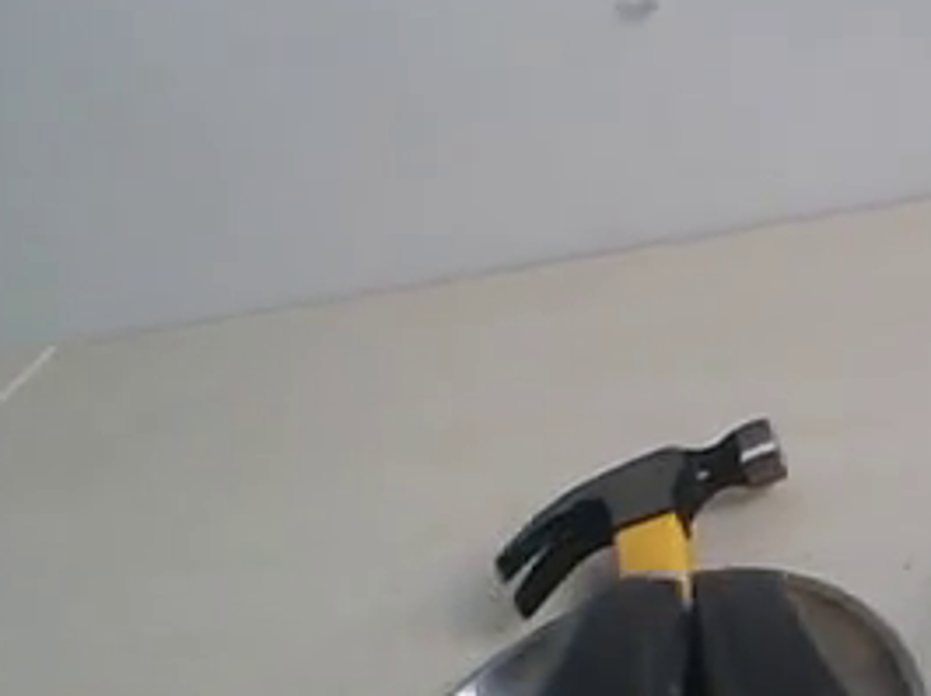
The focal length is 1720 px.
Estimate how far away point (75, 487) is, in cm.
88.1
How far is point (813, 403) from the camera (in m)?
0.67
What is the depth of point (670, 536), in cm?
59.3
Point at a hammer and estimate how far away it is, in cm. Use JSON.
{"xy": [631, 508], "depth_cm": 60.9}
